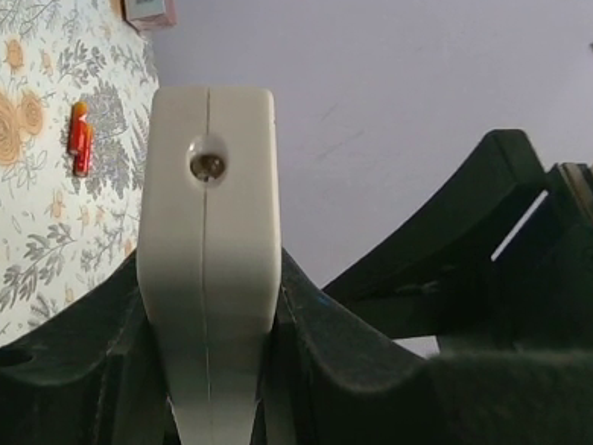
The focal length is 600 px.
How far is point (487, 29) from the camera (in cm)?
68.8
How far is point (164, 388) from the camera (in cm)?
12.1
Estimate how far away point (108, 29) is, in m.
0.557
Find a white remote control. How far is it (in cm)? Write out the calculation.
Pixel: (207, 201)
Endpoints: (139, 277), (279, 277)
Span in the image = 279 - 139 = 140 px
Real span: about 2.0 cm
Distance from the camera = focal length * real span / span in the image = 600 * 2.0 / 140 = 8.6 cm
